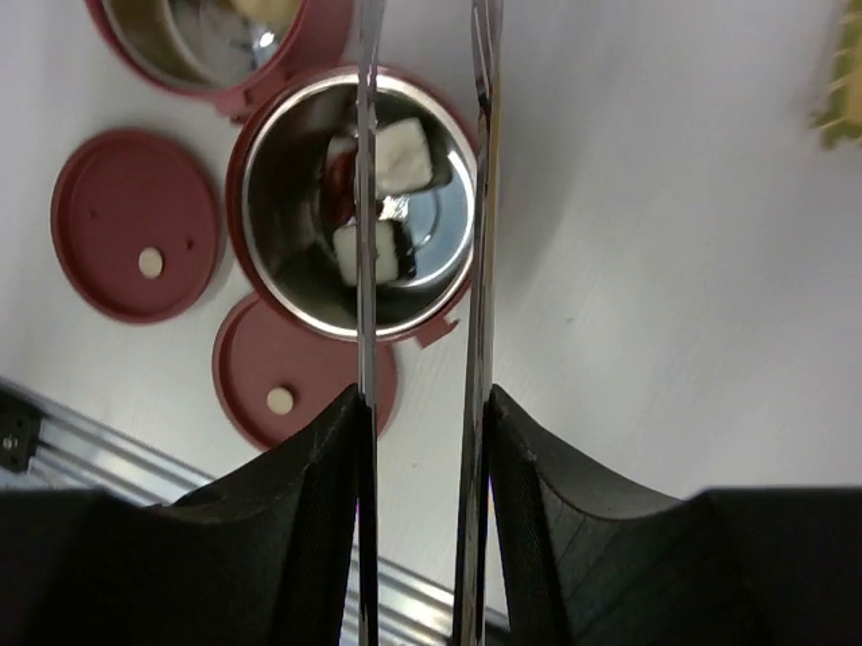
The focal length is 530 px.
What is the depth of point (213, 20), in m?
0.344
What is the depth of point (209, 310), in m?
0.407
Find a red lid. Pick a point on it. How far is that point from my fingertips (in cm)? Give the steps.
Where the fingertips would meet: at (421, 397), depth: about 14.9 cm
Red lid: at (132, 205), depth: about 39.3 cm
Forward = object depth - fingertip depth = 39.3 - 14.9 = 24.4 cm
Right of the fingertips: about -22.1 cm
Down from the fingertips: about -11.0 cm
Distance = sqrt(forward^2 + right^2 + down^2) = sqrt(24.4^2 + (-22.1)^2 + (-11.0)^2) = 34.7 cm
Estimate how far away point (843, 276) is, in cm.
31.7
